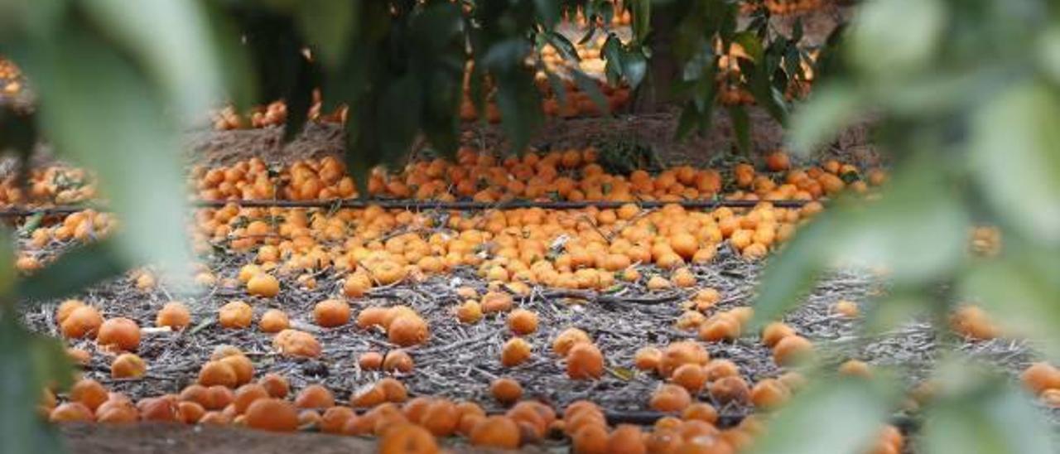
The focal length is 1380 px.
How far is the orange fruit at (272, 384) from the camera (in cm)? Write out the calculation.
Opposite edges: (267, 373), (286, 397)
Physical span: about 7.3 cm
Span in pixels = sqrt((286 - 267)^2 + (397 - 373)^2) = 31 px
Depth = focal length * physical span / span in pixels = 1380 * 7.3 / 31 = 325.0 cm
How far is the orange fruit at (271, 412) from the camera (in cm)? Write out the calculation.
Opposite edges: (245, 411), (299, 420)
Physical span: about 11.4 cm
Span in pixels = sqrt((299 - 245)^2 + (420 - 411)^2) = 55 px
Depth = focal length * physical span / span in pixels = 1380 * 11.4 / 55 = 286.0 cm
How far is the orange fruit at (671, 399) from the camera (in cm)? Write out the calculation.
Opposite edges: (649, 399), (692, 399)
Physical span: about 9.9 cm
Span in pixels = 692 - 649 = 43 px
Depth = focal length * physical span / span in pixels = 1380 * 9.9 / 43 = 317.7 cm
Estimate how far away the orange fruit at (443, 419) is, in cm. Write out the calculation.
Opposite edges: (452, 401), (432, 433)
Physical span: about 7.6 cm
Span in pixels = sqrt((452 - 432)^2 + (433 - 401)^2) = 38 px
Depth = focal length * physical span / span in pixels = 1380 * 7.6 / 38 = 276.0 cm
